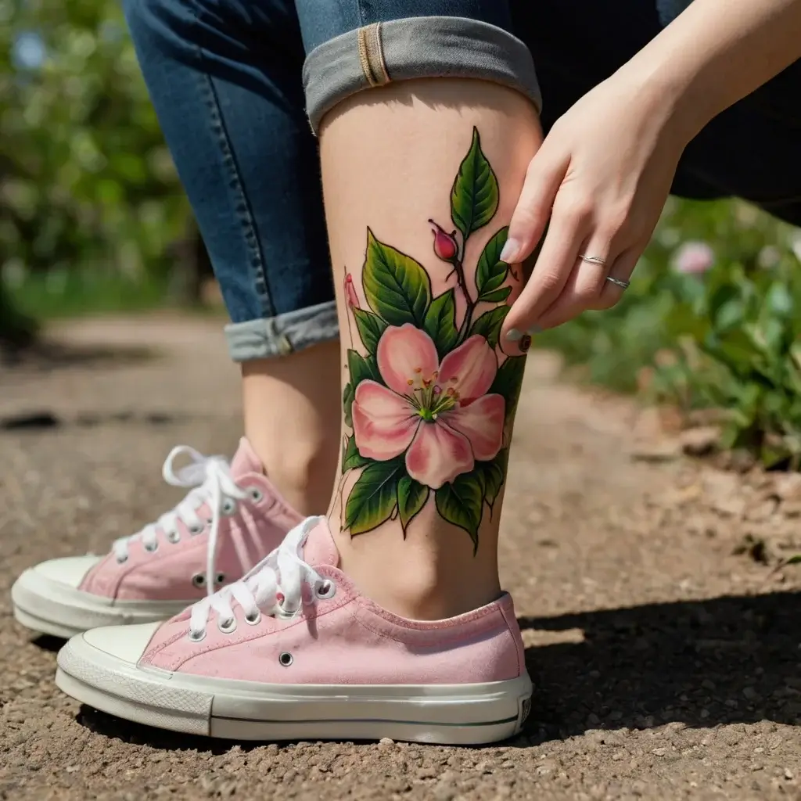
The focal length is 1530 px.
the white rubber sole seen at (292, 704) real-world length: 10.7 inches
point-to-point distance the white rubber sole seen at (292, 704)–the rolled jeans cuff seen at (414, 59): 14.7 inches
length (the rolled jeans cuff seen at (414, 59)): 4.9 inches
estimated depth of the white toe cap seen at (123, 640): 36.2 inches
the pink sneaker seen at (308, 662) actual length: 10.7 inches
